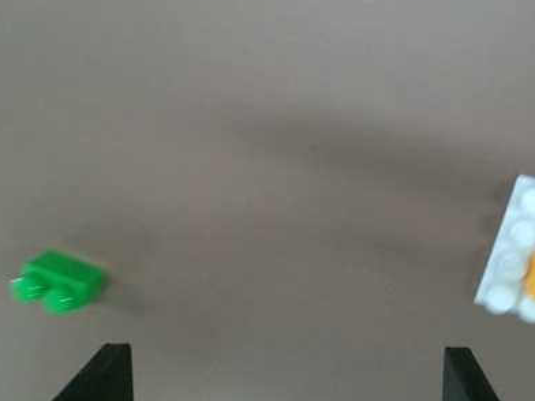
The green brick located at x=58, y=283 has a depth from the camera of 504 millimeters.
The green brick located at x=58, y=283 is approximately 74 millimeters in width.
